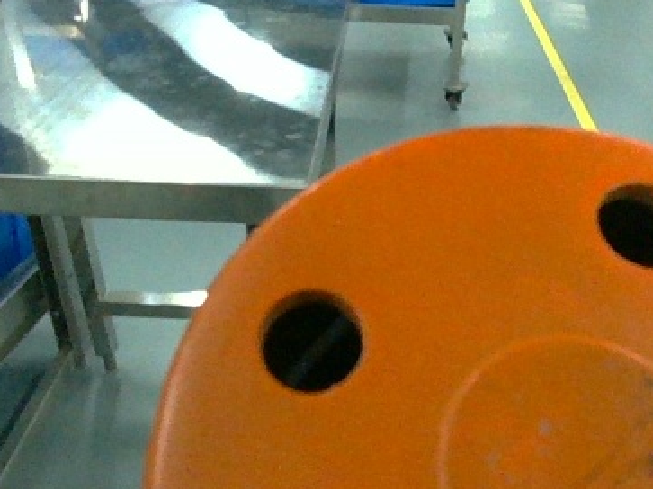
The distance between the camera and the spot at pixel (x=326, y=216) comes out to 3.2 inches.
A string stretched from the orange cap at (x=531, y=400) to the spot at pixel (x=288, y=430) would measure 0.9 inches.
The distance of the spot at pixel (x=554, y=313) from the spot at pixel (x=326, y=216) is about 1.0 inches.
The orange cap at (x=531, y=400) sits 2.7 inches from the camera.
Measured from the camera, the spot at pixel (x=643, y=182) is 3.2 inches away.
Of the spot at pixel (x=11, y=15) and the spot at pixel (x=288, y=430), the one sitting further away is the spot at pixel (x=11, y=15).
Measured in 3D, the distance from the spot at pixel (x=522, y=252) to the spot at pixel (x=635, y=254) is 0.8 inches.
